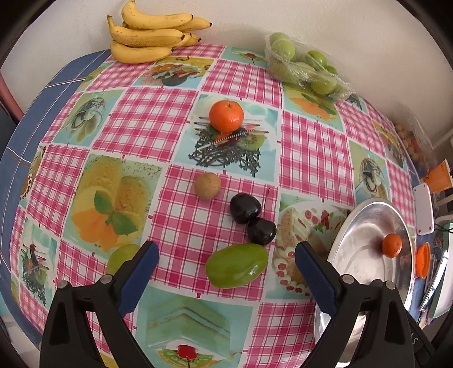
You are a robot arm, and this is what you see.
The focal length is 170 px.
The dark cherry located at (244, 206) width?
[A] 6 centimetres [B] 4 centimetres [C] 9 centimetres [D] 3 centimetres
D

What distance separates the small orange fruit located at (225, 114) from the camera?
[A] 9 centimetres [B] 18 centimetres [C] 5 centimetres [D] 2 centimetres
B

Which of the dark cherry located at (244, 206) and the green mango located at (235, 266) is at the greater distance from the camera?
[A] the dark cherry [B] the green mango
A

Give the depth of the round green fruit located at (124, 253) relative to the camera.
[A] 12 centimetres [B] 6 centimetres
A

